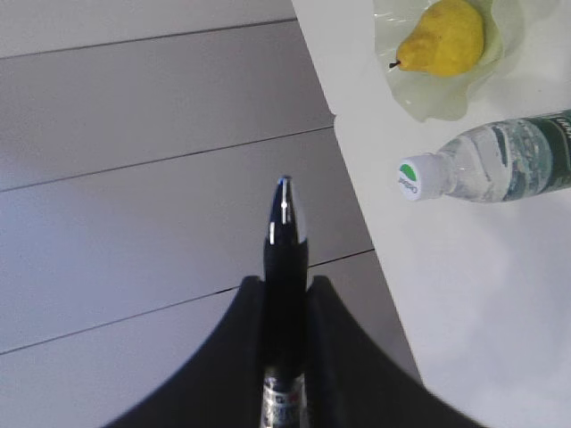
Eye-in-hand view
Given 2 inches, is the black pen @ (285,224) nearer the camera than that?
no
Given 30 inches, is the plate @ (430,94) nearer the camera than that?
yes
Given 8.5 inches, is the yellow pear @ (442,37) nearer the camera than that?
no
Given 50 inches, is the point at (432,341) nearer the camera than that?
yes
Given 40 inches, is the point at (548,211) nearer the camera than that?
yes
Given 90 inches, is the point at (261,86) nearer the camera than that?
yes
